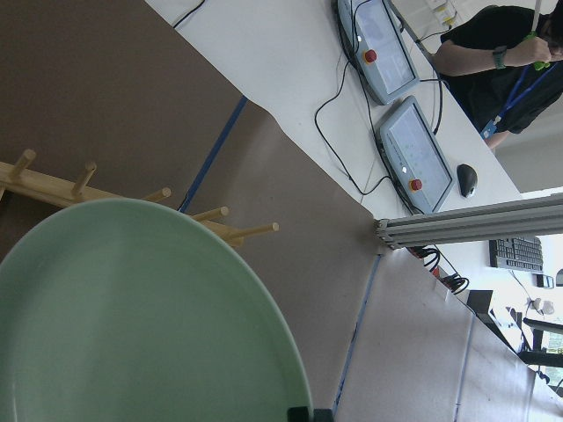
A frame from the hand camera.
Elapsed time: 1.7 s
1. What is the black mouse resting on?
The white table.
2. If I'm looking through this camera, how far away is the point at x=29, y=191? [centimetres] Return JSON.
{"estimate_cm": 41.1}
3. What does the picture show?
A tilted view of a workspace with a large pale green round object close to the camera, a wooden rack with pegs, a metal beam, and a white table holding electronic devices and cables.
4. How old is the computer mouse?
I can't tell the mouse's age from a photo.
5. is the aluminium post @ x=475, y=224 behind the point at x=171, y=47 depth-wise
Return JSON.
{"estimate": true}
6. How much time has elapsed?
1.7 seconds
